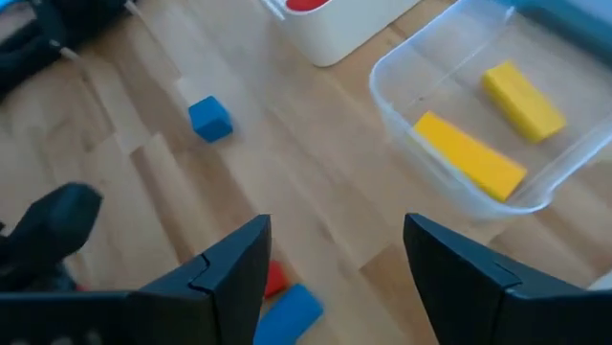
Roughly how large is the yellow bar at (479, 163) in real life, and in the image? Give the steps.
Real size ≈ 8.9 cm
Edges: (418, 122), (515, 187)
Size in the image = √((515 − 418)² + (187 − 122)²) = 117 px
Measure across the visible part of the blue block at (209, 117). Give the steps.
Real size ≈ 4.1 cm
Edges: (201, 101), (219, 138)
Size in the image = √((219 − 201)² + (138 − 101)²) = 41 px
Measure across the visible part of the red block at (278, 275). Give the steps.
Real size ≈ 2.4 cm
Edges: (275, 293), (280, 264)
Size in the image = √((280 − 275)² + (293 − 264)²) = 29 px
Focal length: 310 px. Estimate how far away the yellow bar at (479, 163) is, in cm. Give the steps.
Depth = focal length × real size / size in the image = 310 × 8.9 / 117 = 23.6 cm
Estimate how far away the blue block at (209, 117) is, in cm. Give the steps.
Depth = focal length × real size / size in the image = 310 × 4.1 / 41 = 31.0 cm
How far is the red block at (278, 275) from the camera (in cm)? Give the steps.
Depth = focal length × real size / size in the image = 310 × 2.4 / 29 = 25.7 cm
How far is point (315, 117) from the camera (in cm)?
31.3
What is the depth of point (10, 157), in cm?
39.0
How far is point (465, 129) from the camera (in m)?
0.274
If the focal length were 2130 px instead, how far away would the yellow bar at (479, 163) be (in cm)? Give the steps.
Depth = focal length × real size / size in the image = 2130 × 8.9 / 117 = 162.0 cm
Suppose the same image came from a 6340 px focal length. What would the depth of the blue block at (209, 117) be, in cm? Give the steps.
Depth = focal length × real size / size in the image = 6340 × 4.1 / 41 = 634.0 cm
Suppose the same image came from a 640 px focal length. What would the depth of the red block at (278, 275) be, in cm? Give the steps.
Depth = focal length × real size / size in the image = 640 × 2.4 / 29 = 53.0 cm
